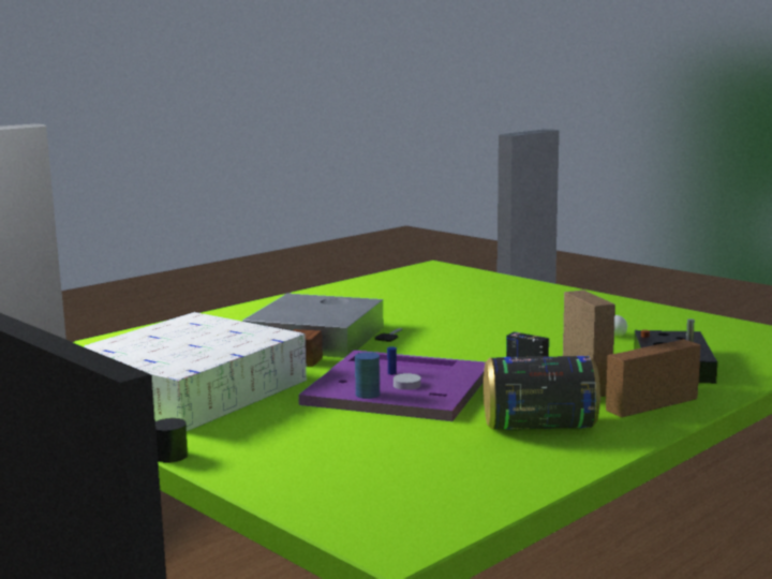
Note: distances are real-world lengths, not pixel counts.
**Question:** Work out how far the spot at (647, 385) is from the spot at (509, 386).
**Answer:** 0.171 m

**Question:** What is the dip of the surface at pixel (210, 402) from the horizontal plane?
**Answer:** 90 degrees

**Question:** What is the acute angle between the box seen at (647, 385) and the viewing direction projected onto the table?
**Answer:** 61 degrees

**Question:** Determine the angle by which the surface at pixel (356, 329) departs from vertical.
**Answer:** 1 degree

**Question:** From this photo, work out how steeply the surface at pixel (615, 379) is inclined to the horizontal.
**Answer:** 90 degrees

